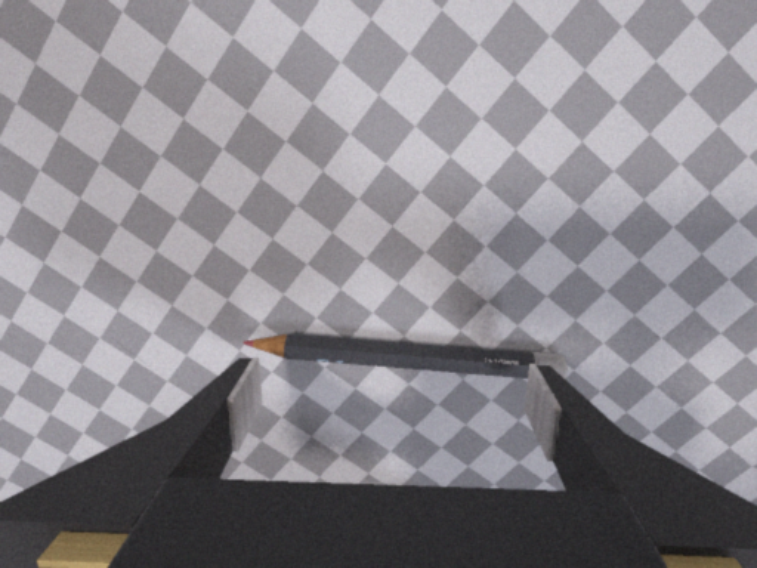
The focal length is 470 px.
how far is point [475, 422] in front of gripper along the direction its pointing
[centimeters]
2.2 centimeters more.
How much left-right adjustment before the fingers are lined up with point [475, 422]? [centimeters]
Maybe 2.9 centimeters right.
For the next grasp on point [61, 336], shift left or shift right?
Left, no doubt.
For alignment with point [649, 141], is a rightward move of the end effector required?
yes
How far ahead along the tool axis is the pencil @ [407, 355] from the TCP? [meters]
Approx. 0.012 meters.
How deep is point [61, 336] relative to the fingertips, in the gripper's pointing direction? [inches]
Point [61, 336] is 0.7 inches ahead.
